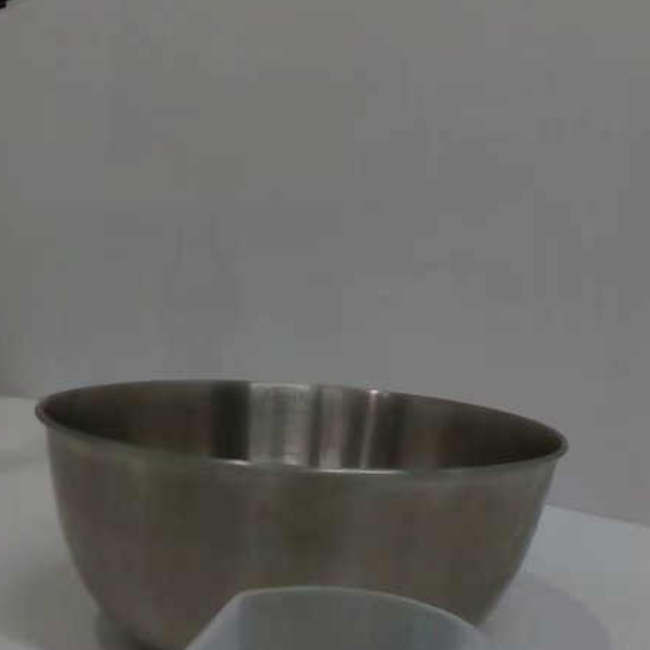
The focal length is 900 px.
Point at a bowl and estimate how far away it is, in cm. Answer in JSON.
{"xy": [296, 505], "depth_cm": 32.3}
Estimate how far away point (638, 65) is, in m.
0.612
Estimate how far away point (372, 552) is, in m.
0.333
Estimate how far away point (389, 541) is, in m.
0.334
